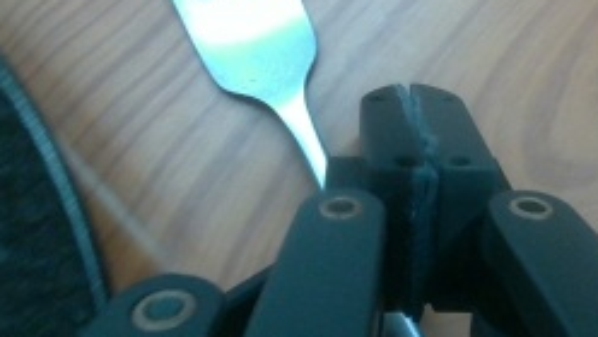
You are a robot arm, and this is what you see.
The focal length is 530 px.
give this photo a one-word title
gripper
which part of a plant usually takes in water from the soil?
the roots
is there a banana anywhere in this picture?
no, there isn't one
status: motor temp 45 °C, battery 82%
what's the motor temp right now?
45 °C
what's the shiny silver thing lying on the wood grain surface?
a fork, it looks like
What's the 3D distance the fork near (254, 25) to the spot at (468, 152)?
~54 mm
